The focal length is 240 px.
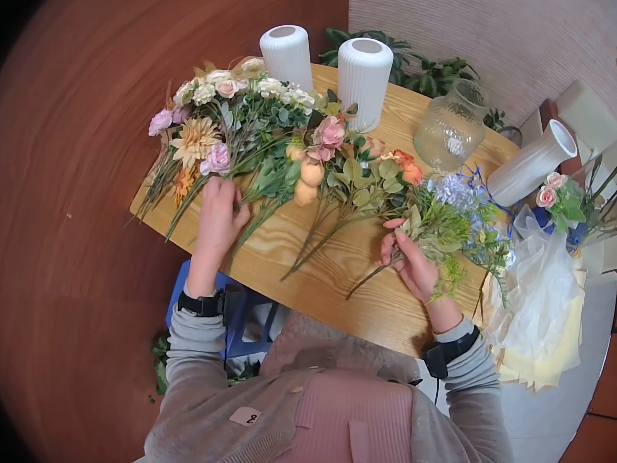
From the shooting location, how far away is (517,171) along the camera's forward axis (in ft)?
1.06

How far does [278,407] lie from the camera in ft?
0.68

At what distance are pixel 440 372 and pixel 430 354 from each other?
4.7cm

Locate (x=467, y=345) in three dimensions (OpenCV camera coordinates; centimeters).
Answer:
(24.6, 18.2, 29.2)

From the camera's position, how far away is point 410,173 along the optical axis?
0.35 m

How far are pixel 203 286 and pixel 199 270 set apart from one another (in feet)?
0.08

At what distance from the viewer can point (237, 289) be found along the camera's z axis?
403 mm

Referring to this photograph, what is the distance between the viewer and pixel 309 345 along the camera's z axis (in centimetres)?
51.6

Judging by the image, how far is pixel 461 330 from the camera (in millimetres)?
302

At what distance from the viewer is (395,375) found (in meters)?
0.44

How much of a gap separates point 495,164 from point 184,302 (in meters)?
0.73

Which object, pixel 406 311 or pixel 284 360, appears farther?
pixel 284 360

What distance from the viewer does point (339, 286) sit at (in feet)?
1.34

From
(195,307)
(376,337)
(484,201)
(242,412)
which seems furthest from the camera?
(376,337)

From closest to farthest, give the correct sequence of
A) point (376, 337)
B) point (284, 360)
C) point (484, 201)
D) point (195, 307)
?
point (484, 201)
point (195, 307)
point (376, 337)
point (284, 360)

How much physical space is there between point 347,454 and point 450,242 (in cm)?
29.2

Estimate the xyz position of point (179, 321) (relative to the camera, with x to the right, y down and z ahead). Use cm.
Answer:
(-20.7, 13.9, 32.7)

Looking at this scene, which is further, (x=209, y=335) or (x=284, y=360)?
(x=284, y=360)

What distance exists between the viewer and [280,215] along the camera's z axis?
0.46 metres

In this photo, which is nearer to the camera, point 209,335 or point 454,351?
point 454,351

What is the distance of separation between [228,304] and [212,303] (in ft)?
0.10

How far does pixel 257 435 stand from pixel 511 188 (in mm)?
570

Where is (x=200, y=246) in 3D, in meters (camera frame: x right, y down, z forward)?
(-0.170, 0.023, 0.353)
